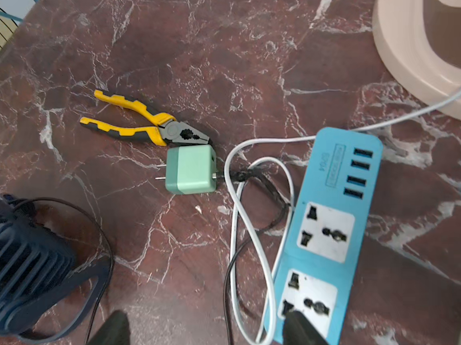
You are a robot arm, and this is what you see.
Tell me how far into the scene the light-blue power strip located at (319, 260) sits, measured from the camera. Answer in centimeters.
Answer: 19.7 centimeters
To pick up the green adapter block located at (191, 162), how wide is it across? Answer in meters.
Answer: 0.050 meters
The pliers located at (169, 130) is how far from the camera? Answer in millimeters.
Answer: 290 millimeters
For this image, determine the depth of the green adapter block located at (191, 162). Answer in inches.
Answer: 10.2 inches
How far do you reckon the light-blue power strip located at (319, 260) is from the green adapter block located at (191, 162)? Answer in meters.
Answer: 0.134 meters
